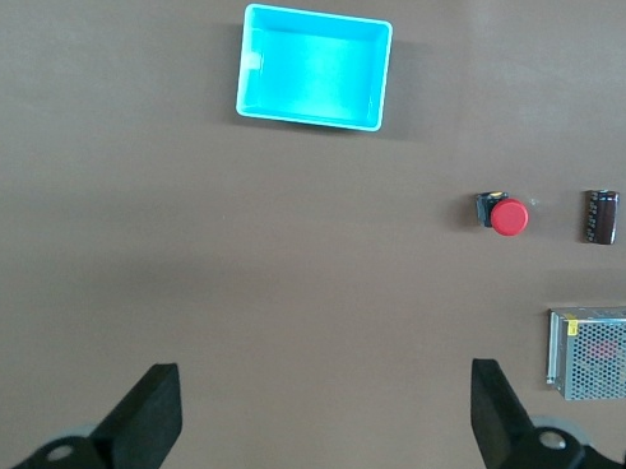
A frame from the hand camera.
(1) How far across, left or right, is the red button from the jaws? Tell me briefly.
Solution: From here, 163mm to the right.
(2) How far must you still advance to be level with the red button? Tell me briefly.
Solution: Roughly 338mm ahead of the tips.
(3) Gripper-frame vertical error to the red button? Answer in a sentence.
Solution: Offset is 3mm up.
